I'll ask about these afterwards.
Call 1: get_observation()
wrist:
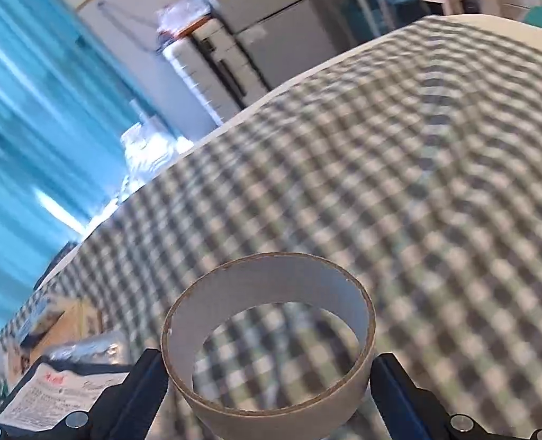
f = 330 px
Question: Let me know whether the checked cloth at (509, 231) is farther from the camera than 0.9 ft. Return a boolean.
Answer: False

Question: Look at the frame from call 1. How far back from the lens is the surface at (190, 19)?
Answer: 3.9 ft

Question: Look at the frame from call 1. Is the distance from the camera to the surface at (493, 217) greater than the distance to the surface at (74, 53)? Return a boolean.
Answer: False

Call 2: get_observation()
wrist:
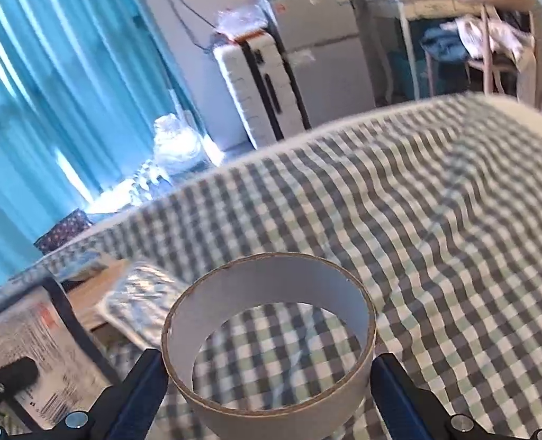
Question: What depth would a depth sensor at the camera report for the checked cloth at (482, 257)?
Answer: 0.7 ft

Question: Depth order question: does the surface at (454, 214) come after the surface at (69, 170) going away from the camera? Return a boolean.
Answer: False

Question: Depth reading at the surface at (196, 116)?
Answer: 5.9 ft

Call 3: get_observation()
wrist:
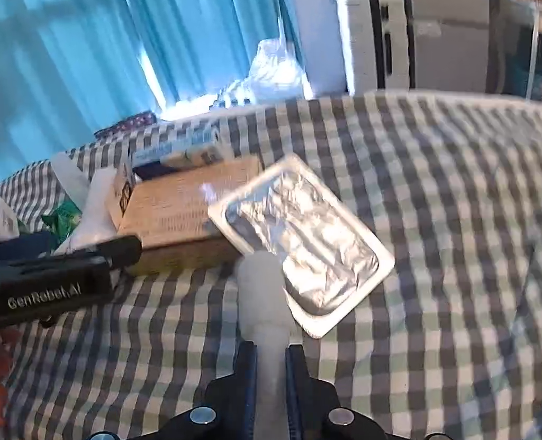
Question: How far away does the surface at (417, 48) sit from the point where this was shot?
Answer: 3.9 ft

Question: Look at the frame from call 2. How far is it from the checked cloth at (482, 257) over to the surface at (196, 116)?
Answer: 6.0 ft

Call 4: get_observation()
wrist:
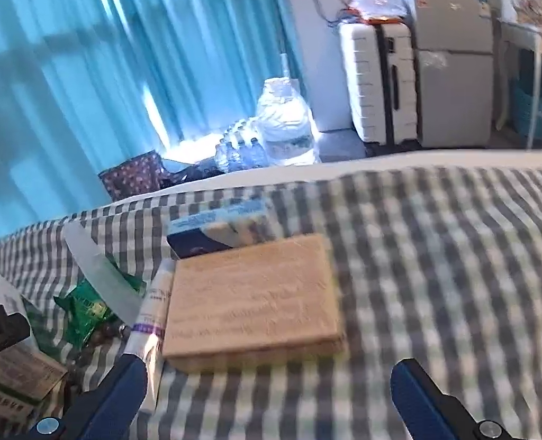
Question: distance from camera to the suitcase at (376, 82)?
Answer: 4.1 ft

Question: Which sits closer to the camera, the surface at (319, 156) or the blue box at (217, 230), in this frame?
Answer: The blue box at (217, 230)

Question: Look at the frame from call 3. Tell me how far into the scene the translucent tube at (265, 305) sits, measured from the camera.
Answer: 0.4 ft

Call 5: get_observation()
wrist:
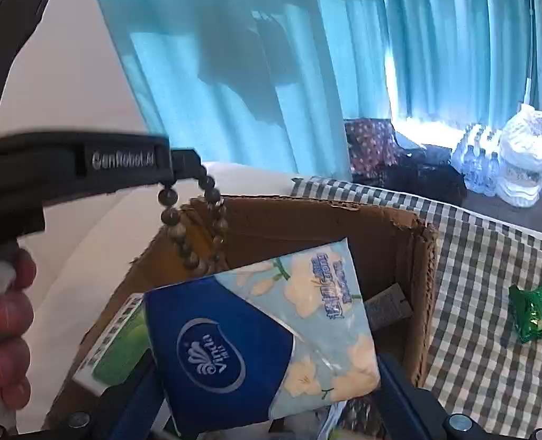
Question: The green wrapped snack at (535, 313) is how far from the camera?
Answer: 0.8 ft

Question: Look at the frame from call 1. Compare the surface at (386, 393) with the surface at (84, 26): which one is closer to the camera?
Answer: The surface at (386, 393)

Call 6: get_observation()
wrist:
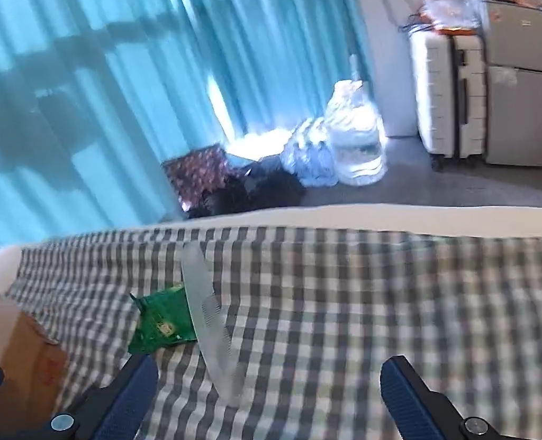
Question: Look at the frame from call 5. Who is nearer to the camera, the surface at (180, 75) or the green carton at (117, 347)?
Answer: The green carton at (117, 347)

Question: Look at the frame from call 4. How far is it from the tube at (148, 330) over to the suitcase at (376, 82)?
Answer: 4.5 ft

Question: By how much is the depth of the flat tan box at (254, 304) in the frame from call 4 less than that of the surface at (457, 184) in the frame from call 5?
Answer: 3.6 ft

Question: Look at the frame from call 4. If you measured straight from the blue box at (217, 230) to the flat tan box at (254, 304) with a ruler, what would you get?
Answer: 0.2 ft

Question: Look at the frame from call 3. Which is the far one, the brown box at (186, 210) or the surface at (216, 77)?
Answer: The surface at (216, 77)

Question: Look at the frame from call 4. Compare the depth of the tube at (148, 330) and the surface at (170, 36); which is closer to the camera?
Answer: The tube at (148, 330)

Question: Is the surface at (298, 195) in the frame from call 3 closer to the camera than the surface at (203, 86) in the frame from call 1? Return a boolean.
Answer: True

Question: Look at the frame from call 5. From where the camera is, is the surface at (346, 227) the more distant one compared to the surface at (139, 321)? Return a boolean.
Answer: True

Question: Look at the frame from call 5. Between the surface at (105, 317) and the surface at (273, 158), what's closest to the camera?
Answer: The surface at (105, 317)

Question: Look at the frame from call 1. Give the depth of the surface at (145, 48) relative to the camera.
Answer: 4.9 ft

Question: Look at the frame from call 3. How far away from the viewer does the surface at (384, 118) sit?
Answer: 0.8 ft

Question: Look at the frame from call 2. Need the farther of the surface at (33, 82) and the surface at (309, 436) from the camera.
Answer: The surface at (33, 82)

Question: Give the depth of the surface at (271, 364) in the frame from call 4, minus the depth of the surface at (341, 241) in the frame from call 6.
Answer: -0.4 ft

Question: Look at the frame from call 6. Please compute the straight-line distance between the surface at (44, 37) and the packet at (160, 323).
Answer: 3.6 ft

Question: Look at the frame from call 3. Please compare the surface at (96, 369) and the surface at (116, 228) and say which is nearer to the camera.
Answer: The surface at (96, 369)

